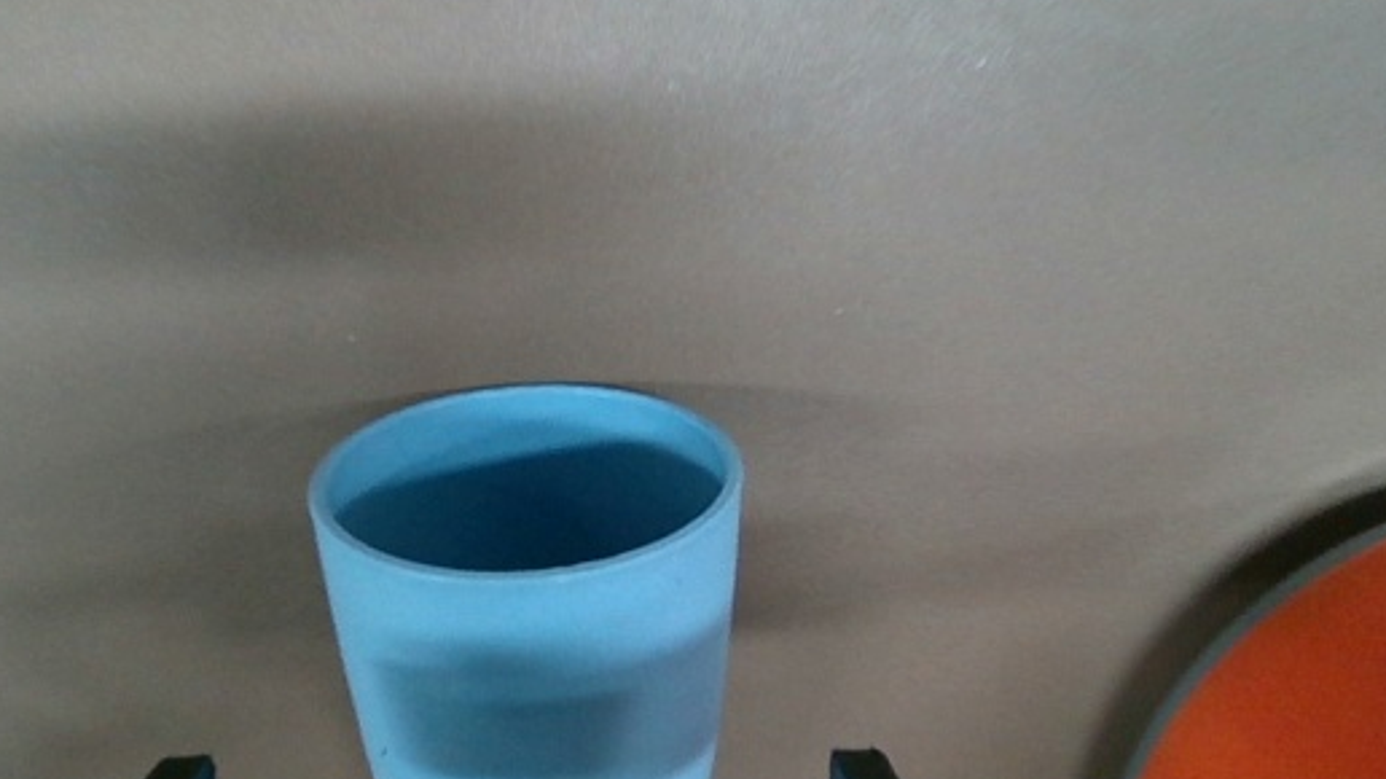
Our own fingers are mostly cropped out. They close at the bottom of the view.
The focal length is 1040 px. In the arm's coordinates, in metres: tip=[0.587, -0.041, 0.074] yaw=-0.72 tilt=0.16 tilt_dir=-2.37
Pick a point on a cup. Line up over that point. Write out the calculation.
Cup: pixel (525, 538)
Spot straight below the gripper: (529, 747)
Error right in the image ≈ -0.004 m
Error up in the image ≈ 0.012 m
Image right, in the arm's axes = (cos(yaw), sin(yaw)) = (cos(-0.72), sin(-0.72)) = (0.752, -0.659)
Image up, in the arm's axes = (-sin(yaw), cos(yaw)) = (0.659, 0.752)
Move = error right × image right + error up × image up = -0.004 × (0.752, -0.659) + 0.012 × (0.659, 0.752) = (0.005, 0.012) m
Target = tip + move = (0.587, -0.041) + (0.005, 0.012) = (0.592, -0.029) m
Length of the move = √(0.005² + 0.012²) = 0.013 m
Lined up before moving (within 0.02 m)? 0.013 < 0.02, so yes
